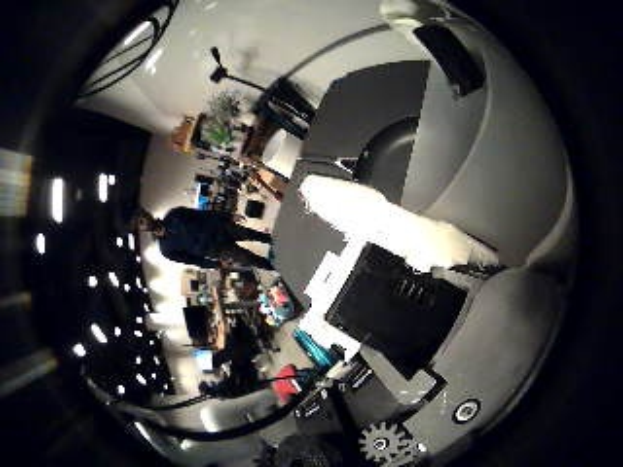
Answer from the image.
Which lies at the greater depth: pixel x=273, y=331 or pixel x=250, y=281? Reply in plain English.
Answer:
pixel x=250, y=281
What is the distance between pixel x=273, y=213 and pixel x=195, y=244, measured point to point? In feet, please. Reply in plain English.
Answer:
That's roughly 5.6 ft.
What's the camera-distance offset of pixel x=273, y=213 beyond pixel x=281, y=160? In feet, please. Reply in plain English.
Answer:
Pixel x=273, y=213 is 5.8 ft farther back.
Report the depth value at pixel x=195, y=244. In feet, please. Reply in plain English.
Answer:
Depth: 3.8 ft.
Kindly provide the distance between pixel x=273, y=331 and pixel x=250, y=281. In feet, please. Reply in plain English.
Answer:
The distance is about 4.9 ft.
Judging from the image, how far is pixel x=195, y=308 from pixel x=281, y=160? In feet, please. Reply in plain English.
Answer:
~8.5 ft
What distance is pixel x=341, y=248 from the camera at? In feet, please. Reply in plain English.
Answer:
It's about 1.3 ft away.
